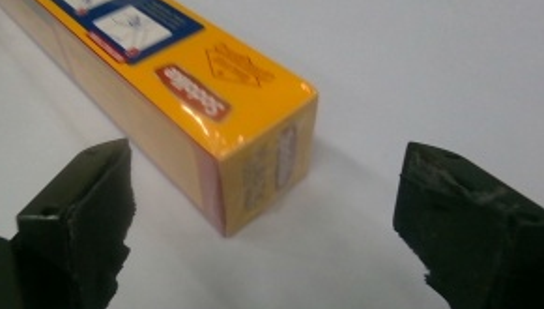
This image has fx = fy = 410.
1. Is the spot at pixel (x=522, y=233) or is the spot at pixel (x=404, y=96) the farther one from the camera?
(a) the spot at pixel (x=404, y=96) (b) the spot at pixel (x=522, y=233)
a
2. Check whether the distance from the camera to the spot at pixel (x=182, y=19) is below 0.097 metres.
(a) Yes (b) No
b
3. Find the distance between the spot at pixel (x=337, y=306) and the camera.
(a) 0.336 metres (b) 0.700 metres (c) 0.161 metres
c
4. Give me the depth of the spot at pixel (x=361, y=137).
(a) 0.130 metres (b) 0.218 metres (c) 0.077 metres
b
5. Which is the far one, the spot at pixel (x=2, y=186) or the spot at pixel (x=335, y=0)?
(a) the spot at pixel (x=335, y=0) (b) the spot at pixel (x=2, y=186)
a
